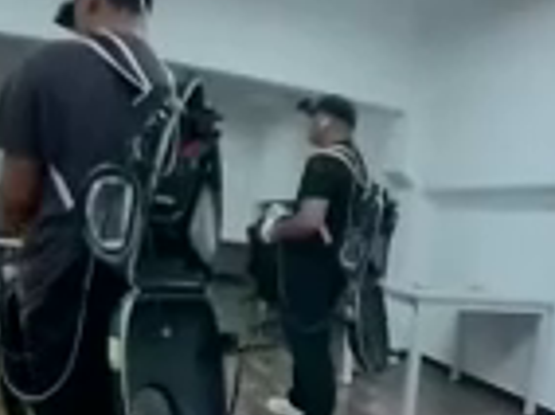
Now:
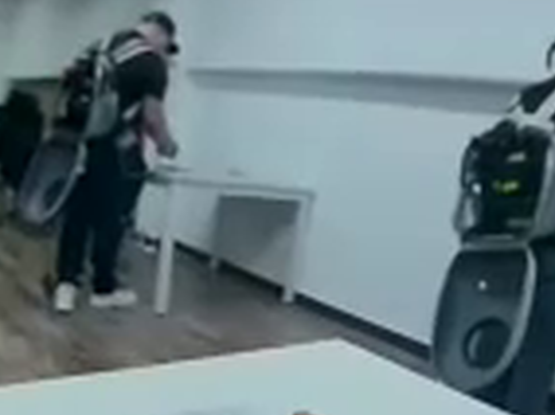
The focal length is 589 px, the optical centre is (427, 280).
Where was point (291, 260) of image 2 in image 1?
[532, 371]
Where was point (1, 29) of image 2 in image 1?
[250, 159]
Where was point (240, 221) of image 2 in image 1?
[481, 334]
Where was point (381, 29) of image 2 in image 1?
out of view
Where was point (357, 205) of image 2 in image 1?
out of view
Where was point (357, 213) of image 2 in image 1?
out of view
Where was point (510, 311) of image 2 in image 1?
out of view
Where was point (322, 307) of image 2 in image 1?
out of view
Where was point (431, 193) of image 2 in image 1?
out of view
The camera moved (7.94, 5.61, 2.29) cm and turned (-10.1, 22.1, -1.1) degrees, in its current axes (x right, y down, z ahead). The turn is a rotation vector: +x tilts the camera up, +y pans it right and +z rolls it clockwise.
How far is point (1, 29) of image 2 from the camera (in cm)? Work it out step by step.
Same point in image 1: (250, 159)
Lens distortion: too large to triangulate
Depth by eye ~ 488.9 cm
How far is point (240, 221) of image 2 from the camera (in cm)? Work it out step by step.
Same point in image 1: (481, 334)
Lens distortion: small
Corrected for the turn = (481, 334) rotated by (10.1, -22.1, 1.1) degrees = (248, 227)
Parallax in x = 248 - 240 = 8 px, too small to triangulate
Depth by eye ~ 394.5 cm
